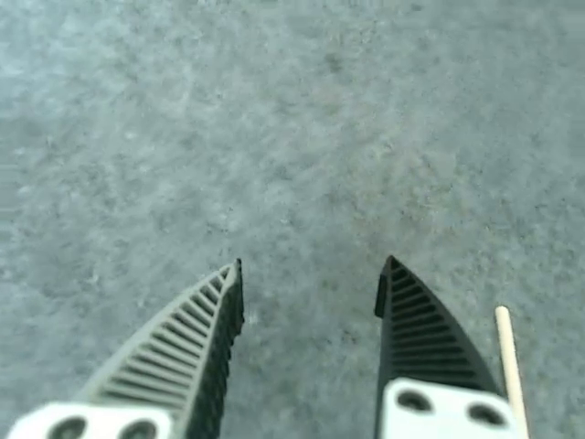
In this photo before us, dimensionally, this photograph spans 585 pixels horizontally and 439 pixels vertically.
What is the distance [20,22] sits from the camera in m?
0.141

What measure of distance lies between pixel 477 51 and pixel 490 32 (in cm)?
1.6

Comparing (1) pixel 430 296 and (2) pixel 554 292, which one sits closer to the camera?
(1) pixel 430 296

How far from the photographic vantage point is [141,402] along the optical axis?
0.260 ft

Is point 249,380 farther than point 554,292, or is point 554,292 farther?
point 554,292

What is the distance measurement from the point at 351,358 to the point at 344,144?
0.085 m

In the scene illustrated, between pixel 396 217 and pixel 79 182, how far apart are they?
0.121 meters

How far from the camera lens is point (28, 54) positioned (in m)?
0.140

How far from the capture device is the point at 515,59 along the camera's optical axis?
8.40 inches

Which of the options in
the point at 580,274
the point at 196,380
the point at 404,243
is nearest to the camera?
the point at 196,380

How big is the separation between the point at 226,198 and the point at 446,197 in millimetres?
98

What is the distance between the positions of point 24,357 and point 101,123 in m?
0.078

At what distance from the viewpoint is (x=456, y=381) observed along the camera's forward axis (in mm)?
82

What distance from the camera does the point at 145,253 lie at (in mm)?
140

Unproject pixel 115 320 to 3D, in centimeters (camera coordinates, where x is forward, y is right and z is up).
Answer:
(13.4, -5.7, -3.2)

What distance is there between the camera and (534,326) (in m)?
0.186

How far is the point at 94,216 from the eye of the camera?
0.451ft

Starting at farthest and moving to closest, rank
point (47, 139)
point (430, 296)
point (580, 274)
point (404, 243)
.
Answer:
point (580, 274) → point (404, 243) → point (47, 139) → point (430, 296)

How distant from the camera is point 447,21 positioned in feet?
0.667

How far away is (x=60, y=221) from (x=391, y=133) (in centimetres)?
13.3

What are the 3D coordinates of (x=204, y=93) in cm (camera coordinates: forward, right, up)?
(15.7, -3.3, 4.9)

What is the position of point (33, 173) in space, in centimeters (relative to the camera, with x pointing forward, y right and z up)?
(13.4, -8.4, 1.6)

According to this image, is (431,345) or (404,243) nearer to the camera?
(431,345)
